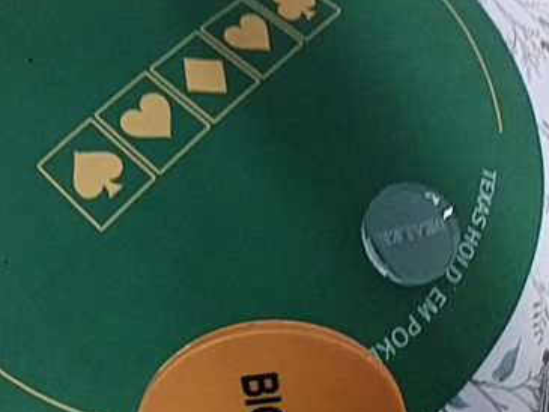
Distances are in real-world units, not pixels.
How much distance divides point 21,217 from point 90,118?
0.232 ft

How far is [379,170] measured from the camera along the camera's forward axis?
30.6cm

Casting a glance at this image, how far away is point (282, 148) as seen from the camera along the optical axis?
29.8 cm

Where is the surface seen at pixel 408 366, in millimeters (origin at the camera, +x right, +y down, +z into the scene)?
(74, 88, 266)

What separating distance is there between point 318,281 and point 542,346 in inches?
6.11

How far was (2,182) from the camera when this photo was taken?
0.849 ft

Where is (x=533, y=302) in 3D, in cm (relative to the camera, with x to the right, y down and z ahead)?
(16.6, 6.2, 29.7)

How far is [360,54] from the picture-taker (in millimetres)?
335

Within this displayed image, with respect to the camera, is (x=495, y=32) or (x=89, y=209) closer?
(x=89, y=209)

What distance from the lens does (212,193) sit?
280 mm

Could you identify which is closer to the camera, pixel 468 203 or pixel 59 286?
pixel 59 286

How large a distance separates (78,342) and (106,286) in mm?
32

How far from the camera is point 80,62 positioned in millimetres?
294

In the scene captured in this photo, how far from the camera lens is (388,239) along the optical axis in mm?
284

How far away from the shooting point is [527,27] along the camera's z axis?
0.389 meters

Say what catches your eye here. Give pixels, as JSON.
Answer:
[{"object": "clear disc", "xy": [411, 233]}]

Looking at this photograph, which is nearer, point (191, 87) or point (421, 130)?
point (191, 87)
